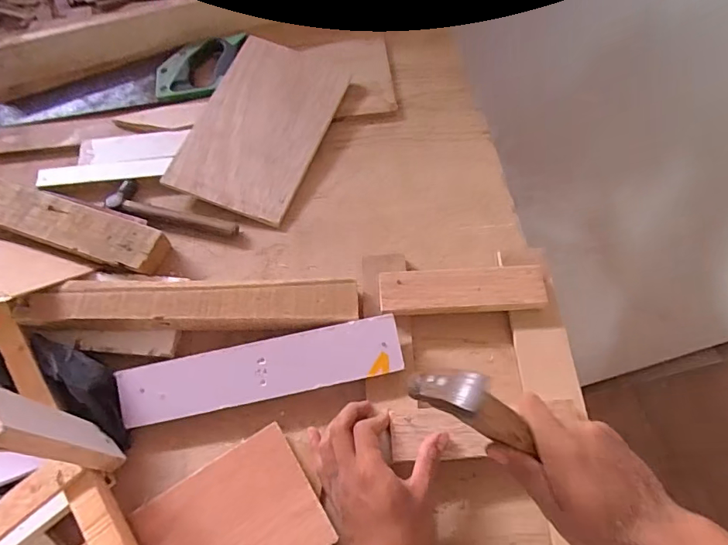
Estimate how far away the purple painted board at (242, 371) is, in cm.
50.4
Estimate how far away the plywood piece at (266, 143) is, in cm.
66.4
